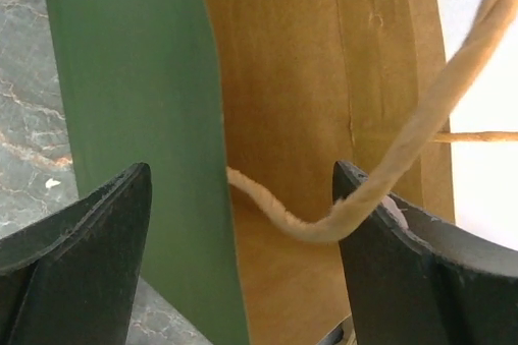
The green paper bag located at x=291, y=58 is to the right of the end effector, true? Yes
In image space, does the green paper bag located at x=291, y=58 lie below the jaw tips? No
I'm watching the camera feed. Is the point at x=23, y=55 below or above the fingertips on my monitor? Above
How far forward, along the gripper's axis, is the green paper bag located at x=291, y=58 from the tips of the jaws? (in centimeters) 11.6 centimeters
